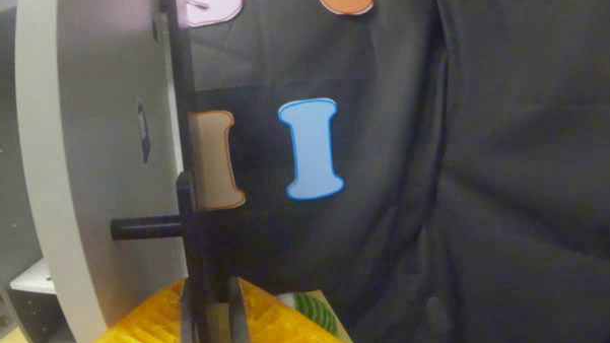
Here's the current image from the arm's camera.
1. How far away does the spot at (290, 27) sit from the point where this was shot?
about 0.761m
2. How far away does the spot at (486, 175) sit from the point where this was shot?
about 0.733m
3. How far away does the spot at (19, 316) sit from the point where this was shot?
about 0.378m
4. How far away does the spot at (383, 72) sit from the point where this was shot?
about 0.803m
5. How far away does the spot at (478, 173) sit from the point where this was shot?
about 0.756m
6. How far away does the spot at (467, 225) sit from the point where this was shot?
about 0.827m
